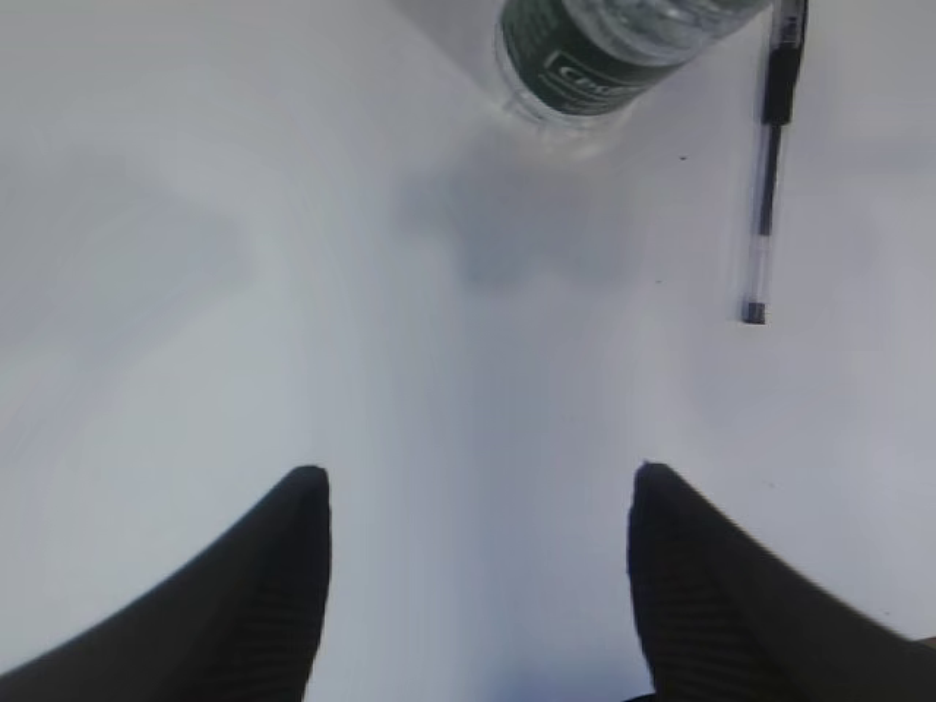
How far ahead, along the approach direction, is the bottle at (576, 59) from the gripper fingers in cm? 12.8 cm
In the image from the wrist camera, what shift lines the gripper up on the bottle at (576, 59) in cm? 2.9 cm right; 7.0 cm up
